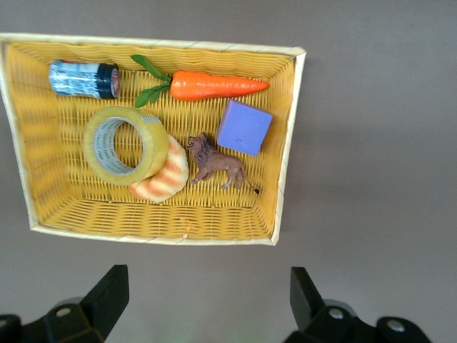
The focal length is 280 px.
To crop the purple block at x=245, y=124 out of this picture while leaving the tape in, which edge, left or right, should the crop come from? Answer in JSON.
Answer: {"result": "right"}
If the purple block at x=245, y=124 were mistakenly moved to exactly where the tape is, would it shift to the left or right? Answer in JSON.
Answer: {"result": "left"}
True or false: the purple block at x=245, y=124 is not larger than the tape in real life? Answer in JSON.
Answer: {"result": "true"}
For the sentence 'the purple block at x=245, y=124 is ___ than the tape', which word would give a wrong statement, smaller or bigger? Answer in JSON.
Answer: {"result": "bigger"}
